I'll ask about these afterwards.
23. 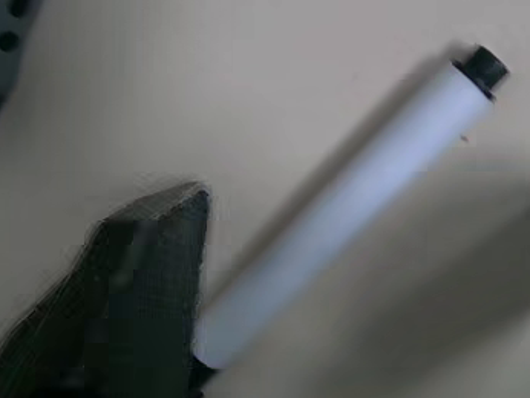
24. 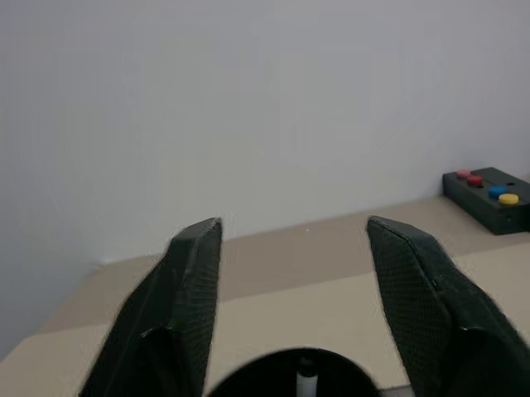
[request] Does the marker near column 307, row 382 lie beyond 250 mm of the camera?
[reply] No.
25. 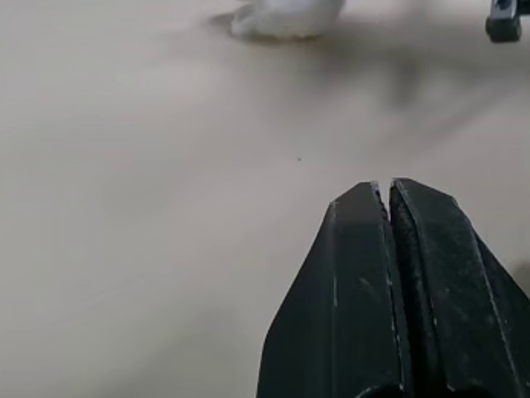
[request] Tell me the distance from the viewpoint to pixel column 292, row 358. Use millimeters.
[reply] 66 mm.
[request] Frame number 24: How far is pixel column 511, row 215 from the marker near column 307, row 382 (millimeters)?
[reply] 403 mm.
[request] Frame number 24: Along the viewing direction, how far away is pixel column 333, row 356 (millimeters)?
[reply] 165 mm.
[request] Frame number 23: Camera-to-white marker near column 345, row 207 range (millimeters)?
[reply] 98 mm.
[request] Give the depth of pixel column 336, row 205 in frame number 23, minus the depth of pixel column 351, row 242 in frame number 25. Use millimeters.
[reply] 22 mm.
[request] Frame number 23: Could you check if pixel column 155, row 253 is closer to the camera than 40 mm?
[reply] No.
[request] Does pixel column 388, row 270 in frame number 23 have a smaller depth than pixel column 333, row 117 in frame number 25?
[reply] Yes.
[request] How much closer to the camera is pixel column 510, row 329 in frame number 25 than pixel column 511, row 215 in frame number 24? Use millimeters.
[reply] 361 mm.
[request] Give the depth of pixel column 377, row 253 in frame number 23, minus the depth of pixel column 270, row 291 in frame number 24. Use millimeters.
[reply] -320 mm.
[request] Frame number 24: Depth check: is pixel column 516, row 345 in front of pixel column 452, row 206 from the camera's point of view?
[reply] Yes.
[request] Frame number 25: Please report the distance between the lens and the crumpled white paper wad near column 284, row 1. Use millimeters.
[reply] 286 mm.
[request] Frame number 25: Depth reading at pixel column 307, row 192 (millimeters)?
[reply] 216 mm.
